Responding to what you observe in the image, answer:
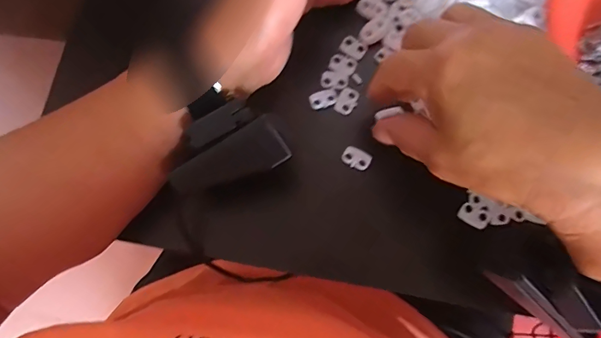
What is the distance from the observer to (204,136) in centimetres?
23.7

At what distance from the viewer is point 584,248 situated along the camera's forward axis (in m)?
0.180

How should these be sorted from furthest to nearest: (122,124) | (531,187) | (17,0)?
(17,0)
(122,124)
(531,187)

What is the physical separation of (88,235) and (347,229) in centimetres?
16.8

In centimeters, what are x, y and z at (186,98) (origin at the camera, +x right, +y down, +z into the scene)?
(-6.4, -3.9, 23.6)

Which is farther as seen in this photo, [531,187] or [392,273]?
[392,273]

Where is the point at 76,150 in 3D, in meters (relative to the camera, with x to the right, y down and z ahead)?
(-0.120, -0.010, 0.226)

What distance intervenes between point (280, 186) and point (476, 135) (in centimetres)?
15.5

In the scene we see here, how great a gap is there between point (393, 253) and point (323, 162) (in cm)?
8.1

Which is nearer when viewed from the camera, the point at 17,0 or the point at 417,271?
the point at 417,271

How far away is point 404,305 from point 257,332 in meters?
0.199

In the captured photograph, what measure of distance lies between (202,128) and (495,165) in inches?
5.91

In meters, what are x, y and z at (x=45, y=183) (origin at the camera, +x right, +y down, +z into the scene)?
(-0.134, 0.008, 0.223)

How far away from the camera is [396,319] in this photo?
343 millimetres

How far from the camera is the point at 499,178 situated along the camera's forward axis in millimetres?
188

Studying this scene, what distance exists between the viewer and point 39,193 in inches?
8.73

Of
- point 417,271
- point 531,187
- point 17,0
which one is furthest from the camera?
point 17,0

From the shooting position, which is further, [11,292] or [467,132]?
[11,292]

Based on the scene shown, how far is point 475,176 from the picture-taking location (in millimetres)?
196

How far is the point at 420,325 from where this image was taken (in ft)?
1.221

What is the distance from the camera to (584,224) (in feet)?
0.570

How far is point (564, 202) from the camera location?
17.5 centimetres

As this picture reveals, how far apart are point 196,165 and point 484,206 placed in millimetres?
185
